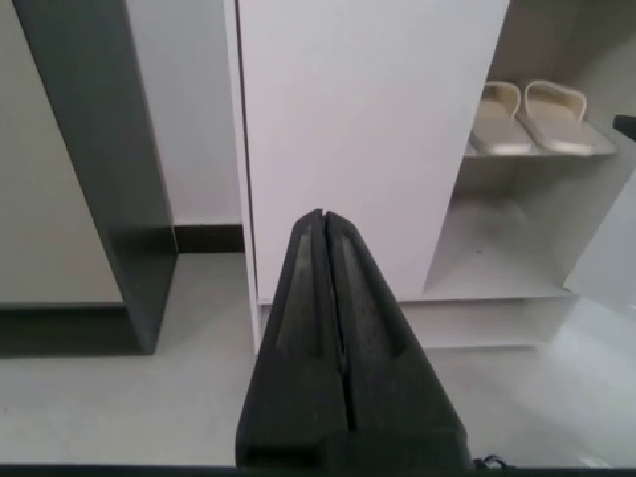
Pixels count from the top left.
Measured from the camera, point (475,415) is 74.1cm away.
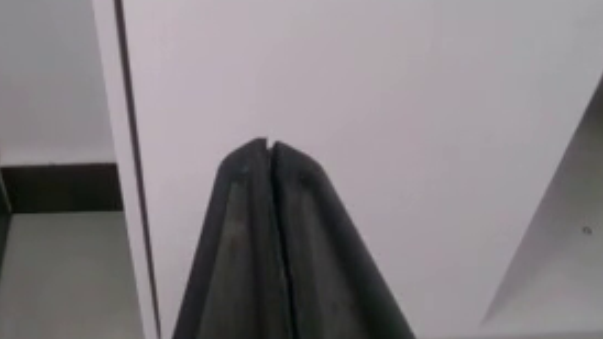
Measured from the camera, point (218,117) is 44.8cm away.
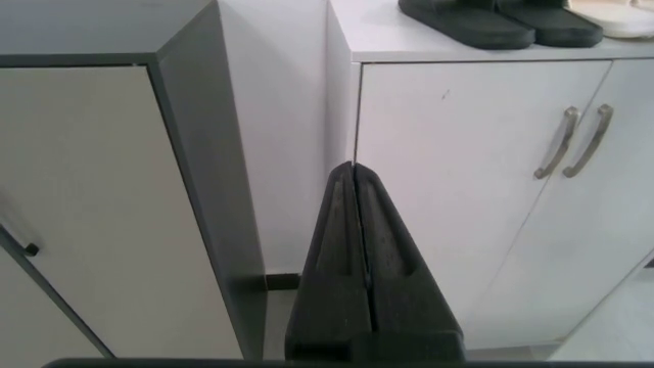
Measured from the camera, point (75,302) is 57.3cm away.
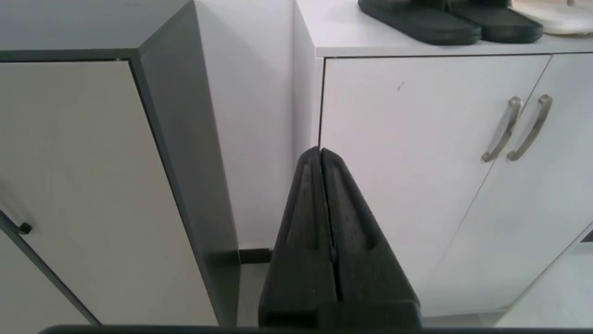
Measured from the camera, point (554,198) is 54.1cm away.
